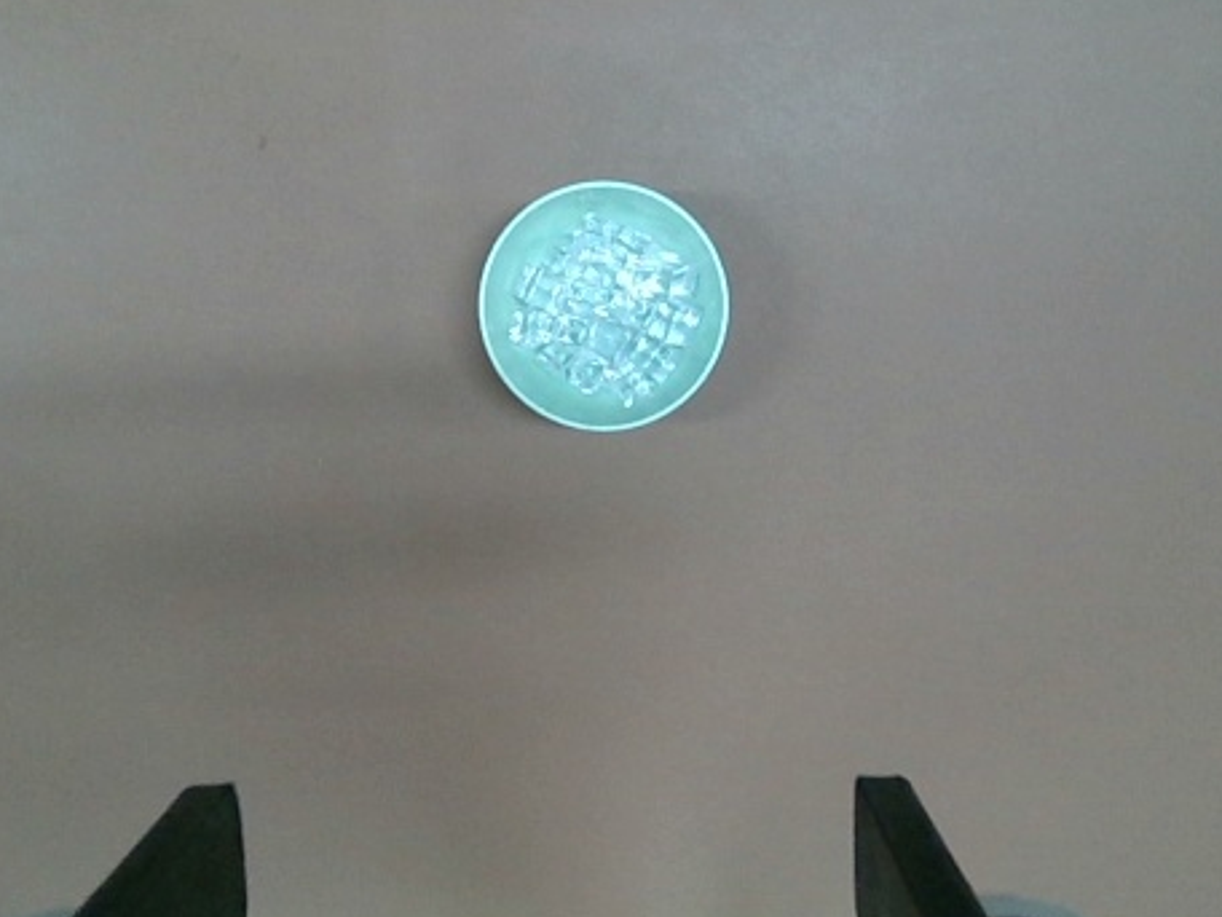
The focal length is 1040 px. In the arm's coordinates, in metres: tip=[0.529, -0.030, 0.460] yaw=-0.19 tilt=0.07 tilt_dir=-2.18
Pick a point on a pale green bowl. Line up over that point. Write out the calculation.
Pale green bowl: at (561, 213)
Going straight down, the gripper lands at: (612, 385)
Error right in the image: about -0.027 m
Error up in the image: about 0.097 m
Image right, in the arm's axes = (cos(yaw), sin(yaw)) = (cos(-0.19), sin(-0.19)) = (0.982, -0.189)
Image up, in the arm's axes = (-sin(yaw), cos(yaw)) = (0.189, 0.982)
Move = error right * image right + error up * image up = -0.027 * (0.982, -0.189) + 0.097 * (0.189, 0.982) = (-0.008, 0.100) m
Target = tip + move = (0.529, -0.030) + (-0.008, 0.100) = (0.521, 0.070) m
Length of the move = sqrt((-0.008)^2 + 0.100^2) = 0.100 m
Lined up before moving (within 0.02 m)? 0.100 >= 0.02, so no
